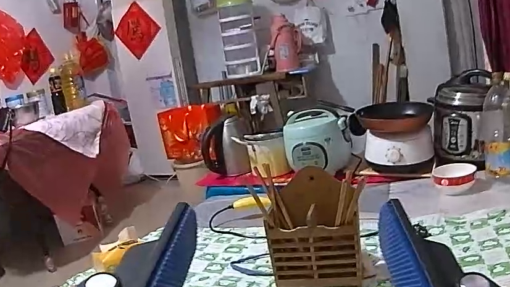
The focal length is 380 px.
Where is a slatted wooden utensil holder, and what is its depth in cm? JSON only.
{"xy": [314, 242], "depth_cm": 56.6}
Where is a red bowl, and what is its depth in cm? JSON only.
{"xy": [453, 177], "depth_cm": 88.1}
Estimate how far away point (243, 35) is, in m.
2.514
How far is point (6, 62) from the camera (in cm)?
214.9
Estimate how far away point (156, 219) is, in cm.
220.1
